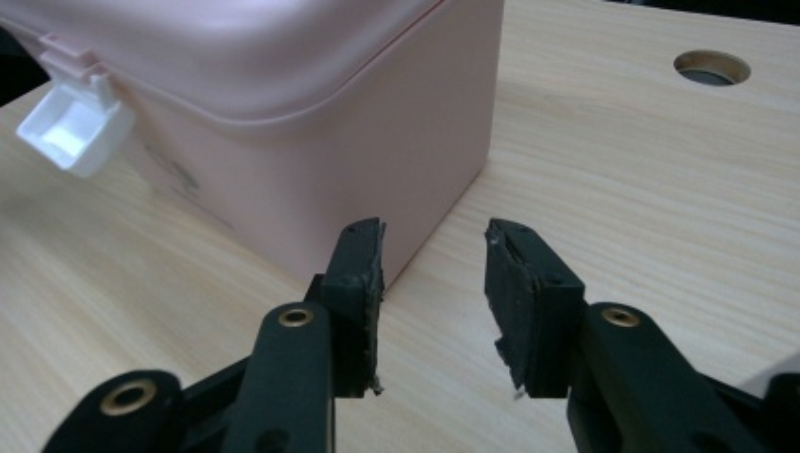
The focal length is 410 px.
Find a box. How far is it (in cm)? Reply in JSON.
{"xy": [295, 112], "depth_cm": 11.2}
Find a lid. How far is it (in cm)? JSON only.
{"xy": [251, 59], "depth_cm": 10.2}
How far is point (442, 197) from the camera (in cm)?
22.9
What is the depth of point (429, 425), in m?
0.18
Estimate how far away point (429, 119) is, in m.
0.18
